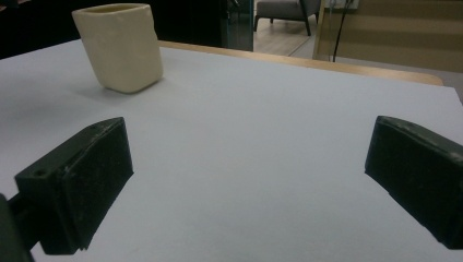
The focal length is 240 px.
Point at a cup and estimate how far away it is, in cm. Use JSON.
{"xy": [115, 25], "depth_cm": 28.8}
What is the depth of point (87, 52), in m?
0.331
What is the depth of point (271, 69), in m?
0.405
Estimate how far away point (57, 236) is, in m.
0.059
